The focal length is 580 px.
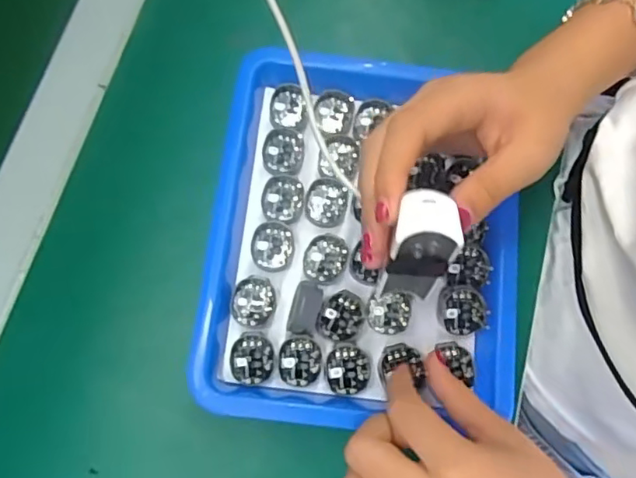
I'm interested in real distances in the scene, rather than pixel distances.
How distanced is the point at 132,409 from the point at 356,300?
0.141m

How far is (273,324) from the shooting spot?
334 mm

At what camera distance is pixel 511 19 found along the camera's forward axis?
39.6cm

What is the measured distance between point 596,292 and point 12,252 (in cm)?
33.1

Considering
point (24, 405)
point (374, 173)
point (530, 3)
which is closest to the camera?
point (374, 173)

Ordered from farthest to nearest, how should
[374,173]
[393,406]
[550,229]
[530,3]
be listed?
1. [530,3]
2. [550,229]
3. [393,406]
4. [374,173]

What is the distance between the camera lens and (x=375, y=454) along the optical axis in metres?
0.267

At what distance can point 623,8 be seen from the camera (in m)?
0.301

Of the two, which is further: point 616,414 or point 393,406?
point 616,414

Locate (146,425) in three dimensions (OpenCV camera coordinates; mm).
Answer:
(-96, 104, 322)

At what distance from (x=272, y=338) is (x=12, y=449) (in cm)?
15.2

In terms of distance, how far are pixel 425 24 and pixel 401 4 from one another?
2.2 cm

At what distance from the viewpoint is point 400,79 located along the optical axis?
359 millimetres

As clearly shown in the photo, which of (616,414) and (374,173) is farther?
(616,414)

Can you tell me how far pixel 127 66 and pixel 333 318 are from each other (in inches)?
8.24

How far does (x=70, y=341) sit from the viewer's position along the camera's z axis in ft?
1.086

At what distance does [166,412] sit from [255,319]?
72 millimetres

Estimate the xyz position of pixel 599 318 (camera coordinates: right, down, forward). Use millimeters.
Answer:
(151, 42, 308)

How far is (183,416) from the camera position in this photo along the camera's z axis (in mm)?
326

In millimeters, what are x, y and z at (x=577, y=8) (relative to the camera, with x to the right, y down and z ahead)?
(144, -128, 321)

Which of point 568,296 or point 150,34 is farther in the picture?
point 150,34

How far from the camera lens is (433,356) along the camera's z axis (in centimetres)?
32.0

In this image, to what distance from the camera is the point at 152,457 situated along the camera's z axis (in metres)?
0.317
